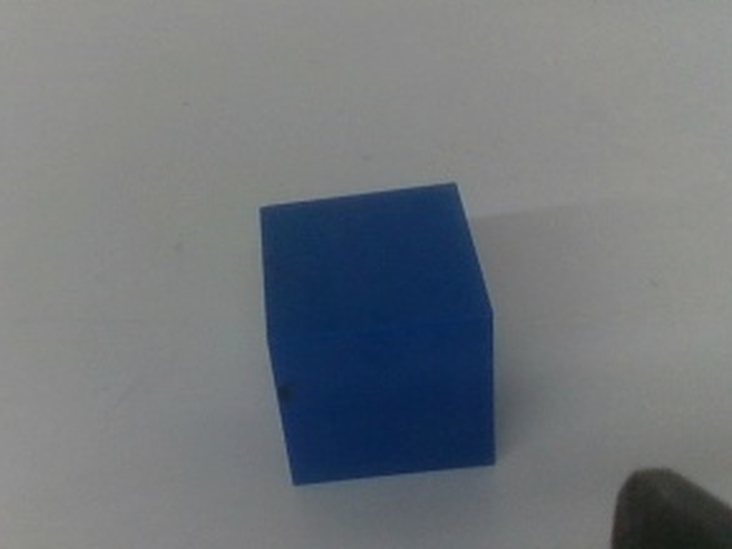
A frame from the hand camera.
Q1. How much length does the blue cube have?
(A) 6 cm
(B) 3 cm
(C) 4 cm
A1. A

